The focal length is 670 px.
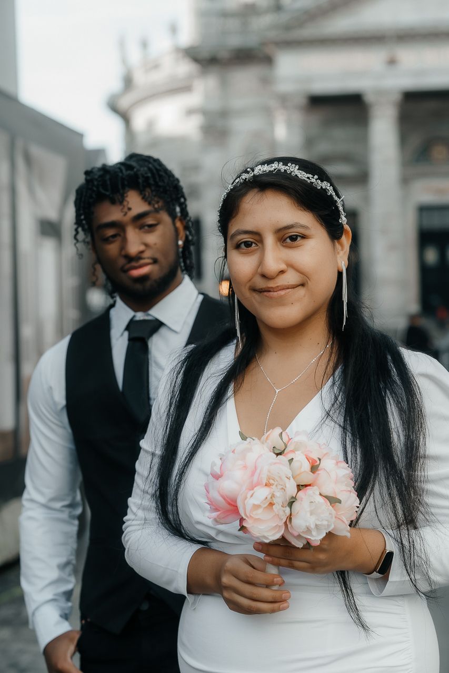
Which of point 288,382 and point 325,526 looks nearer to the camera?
point 325,526

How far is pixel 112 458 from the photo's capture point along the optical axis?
222 centimetres

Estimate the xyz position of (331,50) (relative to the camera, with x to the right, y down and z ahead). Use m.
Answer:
(3.59, -9.61, 22.50)

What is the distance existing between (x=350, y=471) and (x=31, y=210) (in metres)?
4.68

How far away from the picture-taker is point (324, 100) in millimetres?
23938

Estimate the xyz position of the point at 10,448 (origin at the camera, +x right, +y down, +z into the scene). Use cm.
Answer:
(-166, 87, 520)

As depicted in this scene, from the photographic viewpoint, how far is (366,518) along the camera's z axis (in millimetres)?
1527

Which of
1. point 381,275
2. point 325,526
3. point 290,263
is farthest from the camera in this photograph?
point 381,275

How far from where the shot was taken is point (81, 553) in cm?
555

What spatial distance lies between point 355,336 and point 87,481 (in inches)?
43.9

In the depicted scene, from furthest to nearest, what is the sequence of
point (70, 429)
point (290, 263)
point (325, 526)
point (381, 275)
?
point (381, 275)
point (70, 429)
point (290, 263)
point (325, 526)

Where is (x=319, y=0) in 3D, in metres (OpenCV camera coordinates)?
(3.07, -10.89, 21.67)

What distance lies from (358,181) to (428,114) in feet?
11.5

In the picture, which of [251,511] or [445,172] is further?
[445,172]

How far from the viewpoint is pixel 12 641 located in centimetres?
422

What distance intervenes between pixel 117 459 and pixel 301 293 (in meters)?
0.95

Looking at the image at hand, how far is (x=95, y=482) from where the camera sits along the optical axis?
2266 millimetres

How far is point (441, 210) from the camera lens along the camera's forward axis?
25.1 meters

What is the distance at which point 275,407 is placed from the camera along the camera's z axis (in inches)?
65.6

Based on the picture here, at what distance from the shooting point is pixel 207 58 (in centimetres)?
2486

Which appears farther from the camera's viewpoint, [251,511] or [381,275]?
[381,275]

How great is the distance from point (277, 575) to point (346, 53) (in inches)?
929

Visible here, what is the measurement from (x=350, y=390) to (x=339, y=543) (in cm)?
37
